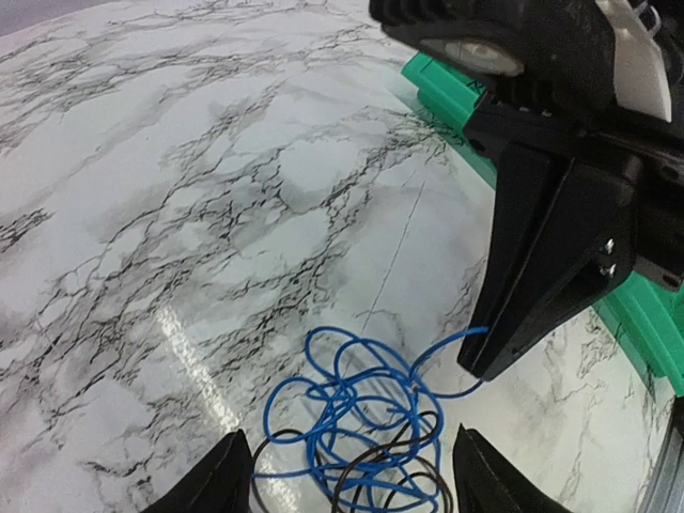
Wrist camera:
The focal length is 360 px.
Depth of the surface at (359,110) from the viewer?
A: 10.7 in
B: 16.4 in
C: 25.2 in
A
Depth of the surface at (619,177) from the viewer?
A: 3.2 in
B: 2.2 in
A
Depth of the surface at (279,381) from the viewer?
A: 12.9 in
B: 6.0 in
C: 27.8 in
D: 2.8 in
B
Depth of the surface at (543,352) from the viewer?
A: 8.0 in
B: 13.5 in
A
